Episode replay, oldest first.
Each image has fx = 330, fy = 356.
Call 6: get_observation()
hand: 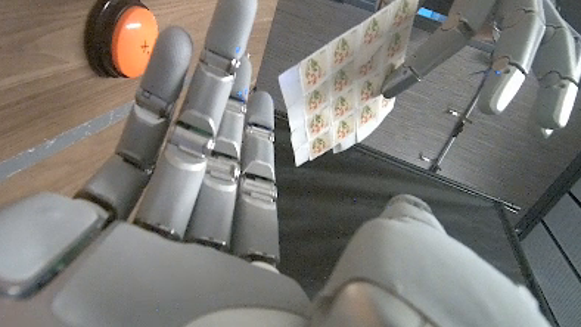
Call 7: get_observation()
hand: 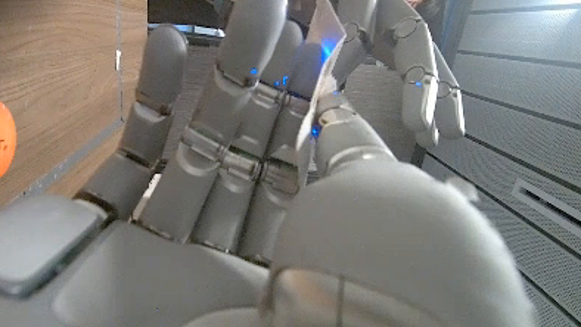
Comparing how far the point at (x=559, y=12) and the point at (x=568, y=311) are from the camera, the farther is the point at (x=559, y=12).
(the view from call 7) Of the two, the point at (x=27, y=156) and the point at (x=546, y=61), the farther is the point at (x=546, y=61).
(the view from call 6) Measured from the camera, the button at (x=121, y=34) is 32 centimeters away.
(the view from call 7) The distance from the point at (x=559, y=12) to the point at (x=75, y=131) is 226 centimeters.
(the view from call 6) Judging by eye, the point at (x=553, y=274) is 210 centimeters from the camera.
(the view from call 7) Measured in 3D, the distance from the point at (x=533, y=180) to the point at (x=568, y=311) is 55 centimeters.
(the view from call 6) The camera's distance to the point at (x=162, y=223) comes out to 9 centimeters.
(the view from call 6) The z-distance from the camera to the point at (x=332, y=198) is 95 centimeters.
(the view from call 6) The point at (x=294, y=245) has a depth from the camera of 74 centimeters.
